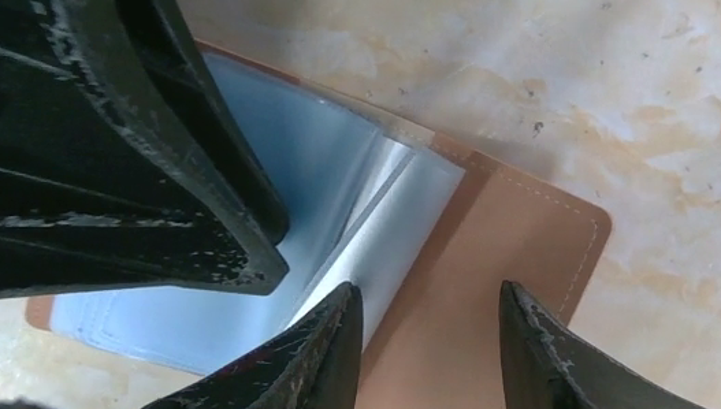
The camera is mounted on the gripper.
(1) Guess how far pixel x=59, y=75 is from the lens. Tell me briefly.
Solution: Approximately 10.5 centimetres.
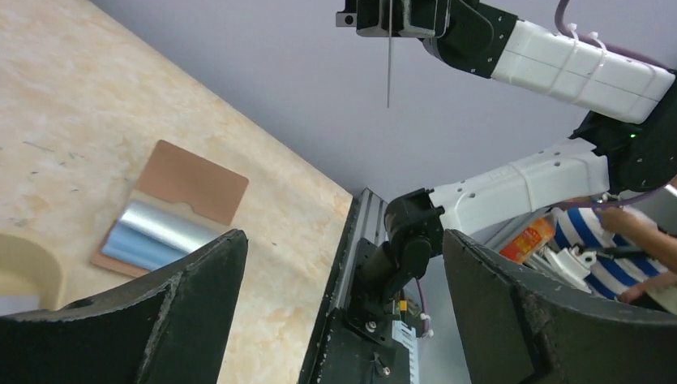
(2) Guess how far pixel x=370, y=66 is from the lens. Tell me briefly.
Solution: Approximately 68.4 centimetres.
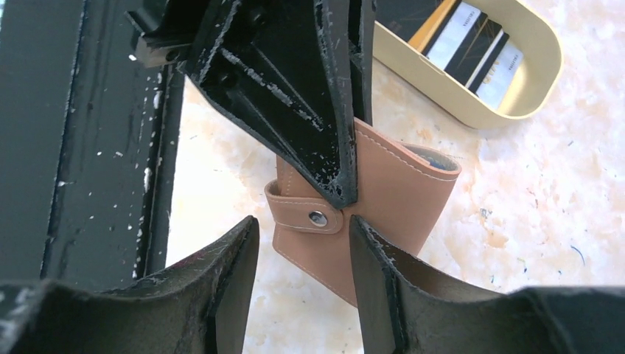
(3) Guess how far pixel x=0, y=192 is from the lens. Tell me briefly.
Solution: Approximately 22.2 centimetres.
